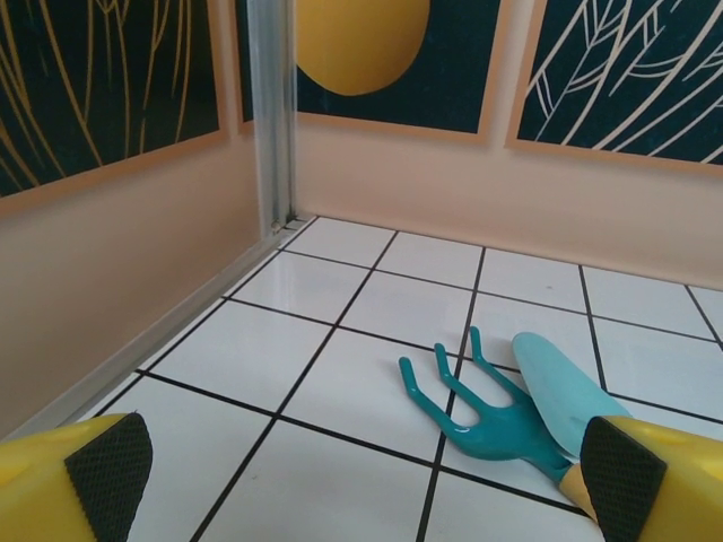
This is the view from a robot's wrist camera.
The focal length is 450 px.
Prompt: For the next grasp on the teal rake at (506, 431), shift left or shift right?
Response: right

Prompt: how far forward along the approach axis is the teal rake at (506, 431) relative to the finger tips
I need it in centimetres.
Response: 12.4cm

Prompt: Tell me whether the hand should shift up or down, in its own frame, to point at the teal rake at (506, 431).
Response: down

